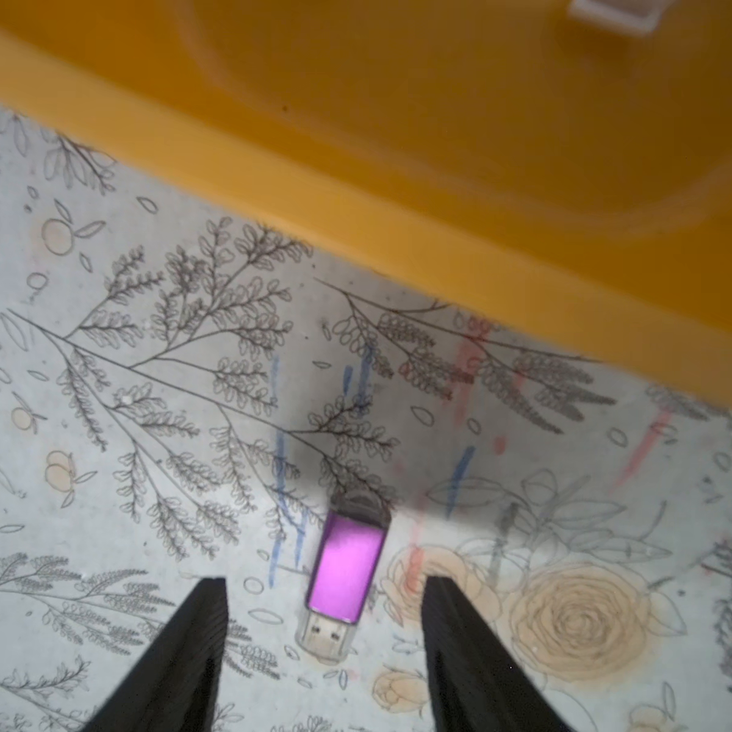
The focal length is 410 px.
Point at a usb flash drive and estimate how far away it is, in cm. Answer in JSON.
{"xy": [352, 537], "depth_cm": 11.3}
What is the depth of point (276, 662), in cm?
13.7
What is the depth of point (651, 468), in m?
0.10
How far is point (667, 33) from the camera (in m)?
0.08
